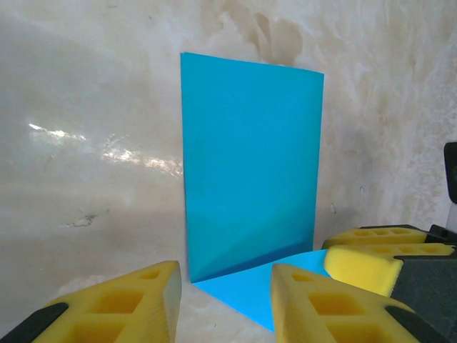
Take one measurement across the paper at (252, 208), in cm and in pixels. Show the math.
True size: about 12.5 cm
Endpoints: (252, 63), (252, 291)
Size in the image = 291 - 63 = 228 px
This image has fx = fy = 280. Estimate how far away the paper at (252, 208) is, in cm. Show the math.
Depth = focal length * true size / size in the image = 280 * 12.5 / 228 = 15.4 cm
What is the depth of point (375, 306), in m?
0.064
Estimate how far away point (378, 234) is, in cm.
18.4
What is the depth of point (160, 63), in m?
0.107
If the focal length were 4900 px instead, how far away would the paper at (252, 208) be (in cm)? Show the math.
Depth = focal length * true size / size in the image = 4900 * 12.5 / 228 = 268.6 cm
